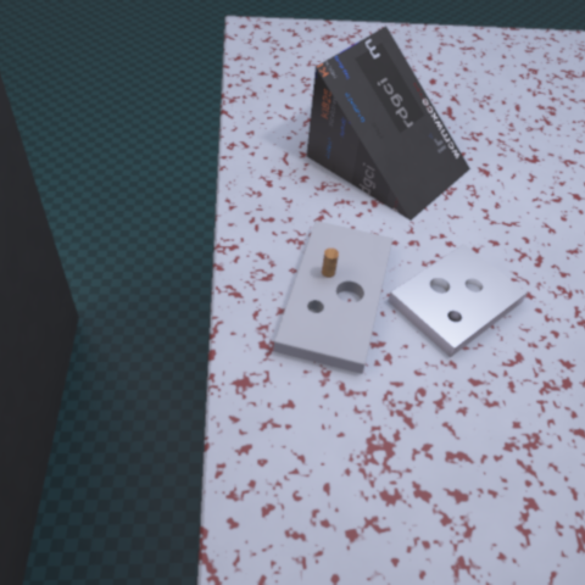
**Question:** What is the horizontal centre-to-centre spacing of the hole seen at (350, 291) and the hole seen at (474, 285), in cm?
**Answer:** 10.5 cm

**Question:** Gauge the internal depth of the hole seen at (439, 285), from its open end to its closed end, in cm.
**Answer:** 1.0 cm

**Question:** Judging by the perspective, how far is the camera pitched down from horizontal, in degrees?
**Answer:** 51 degrees

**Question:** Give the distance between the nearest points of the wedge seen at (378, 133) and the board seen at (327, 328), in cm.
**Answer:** 4.2 cm

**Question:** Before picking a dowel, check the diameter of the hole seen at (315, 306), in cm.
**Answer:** 1.3 cm

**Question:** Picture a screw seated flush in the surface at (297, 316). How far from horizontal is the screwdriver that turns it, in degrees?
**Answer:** 90 degrees

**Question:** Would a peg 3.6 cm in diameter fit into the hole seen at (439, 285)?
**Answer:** no

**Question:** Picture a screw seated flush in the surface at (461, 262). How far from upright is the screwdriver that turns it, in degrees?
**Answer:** 0 degrees

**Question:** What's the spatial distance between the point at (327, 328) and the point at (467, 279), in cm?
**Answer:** 13.3 cm

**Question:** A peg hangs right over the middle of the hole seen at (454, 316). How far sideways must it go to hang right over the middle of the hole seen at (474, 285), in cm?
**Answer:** 4.0 cm

